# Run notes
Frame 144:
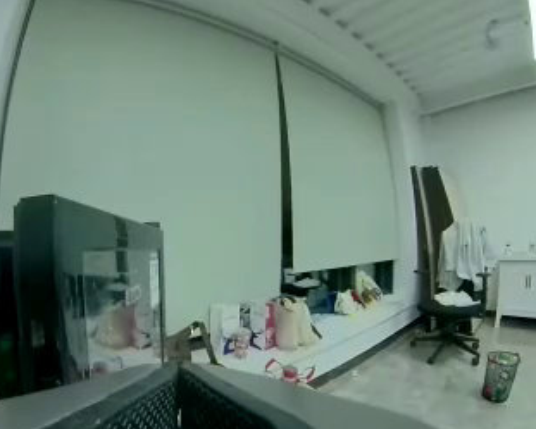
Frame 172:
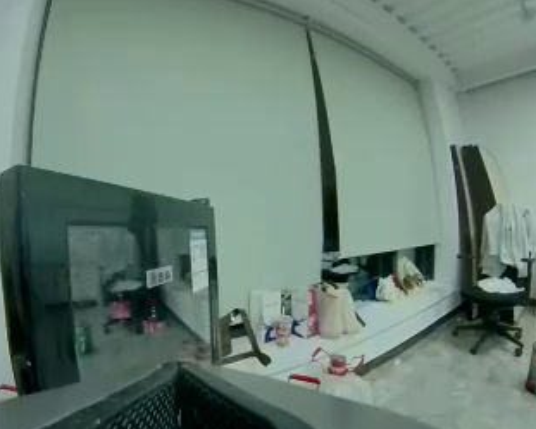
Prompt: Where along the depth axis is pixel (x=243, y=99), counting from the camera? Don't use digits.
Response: One hundred forty-eight centimetres.

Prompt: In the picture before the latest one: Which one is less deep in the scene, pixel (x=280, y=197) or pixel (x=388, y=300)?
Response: Pixel (x=280, y=197).

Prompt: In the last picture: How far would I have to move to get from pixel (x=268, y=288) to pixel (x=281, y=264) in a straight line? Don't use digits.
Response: Sixteen centimetres.

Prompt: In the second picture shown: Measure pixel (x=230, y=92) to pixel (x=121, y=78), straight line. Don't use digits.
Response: Sixty-one centimetres.

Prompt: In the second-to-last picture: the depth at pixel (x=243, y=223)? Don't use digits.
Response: One hundred fifty-eight centimetres.

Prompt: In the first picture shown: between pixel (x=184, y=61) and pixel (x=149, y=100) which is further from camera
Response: Pixel (x=184, y=61).

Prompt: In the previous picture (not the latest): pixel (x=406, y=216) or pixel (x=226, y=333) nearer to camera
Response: Pixel (x=226, y=333).

